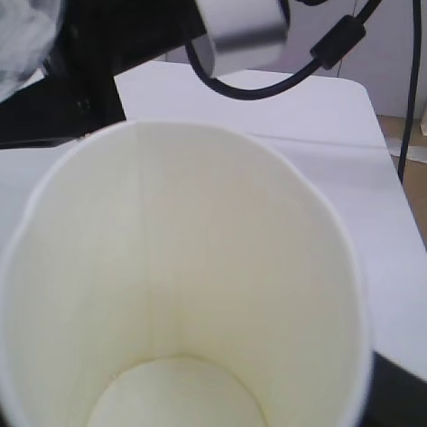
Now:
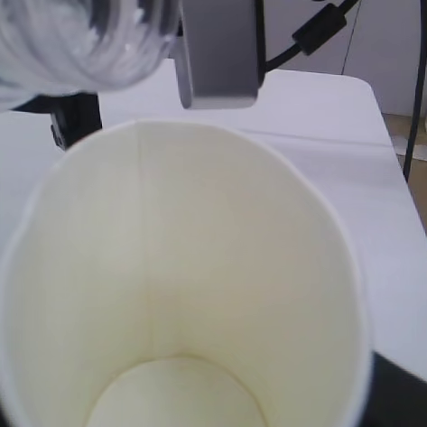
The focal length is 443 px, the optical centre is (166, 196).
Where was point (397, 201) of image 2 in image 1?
[393, 203]
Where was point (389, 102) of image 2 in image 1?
[383, 104]
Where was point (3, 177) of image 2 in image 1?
[1, 181]
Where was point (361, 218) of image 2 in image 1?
[357, 219]
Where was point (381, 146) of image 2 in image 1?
[376, 148]
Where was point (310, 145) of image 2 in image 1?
[307, 148]
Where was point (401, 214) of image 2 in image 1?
[396, 215]
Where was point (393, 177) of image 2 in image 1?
[387, 179]
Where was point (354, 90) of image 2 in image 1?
[349, 93]
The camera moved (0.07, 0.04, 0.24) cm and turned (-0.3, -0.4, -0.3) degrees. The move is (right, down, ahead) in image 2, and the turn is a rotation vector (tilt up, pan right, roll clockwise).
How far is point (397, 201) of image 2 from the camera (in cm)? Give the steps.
Match in image 1: (393, 203)
Lens distortion: small
Without the rotation = (393, 203) rotated by (0.3, 0.4, 0.3) degrees = (397, 202)
Parallax in y = 202 - 201 = 1 px, too small to triangulate
Depth ≈ 33.2 cm
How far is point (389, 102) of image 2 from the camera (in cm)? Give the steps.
Match in image 1: (383, 104)
Lens distortion: small
Without the rotation = (383, 104) rotated by (0.3, 0.4, 0.3) degrees = (388, 102)
Parallax in x = 388 - 389 = -1 px, too small to triangulate
Depth ≈ 175.7 cm
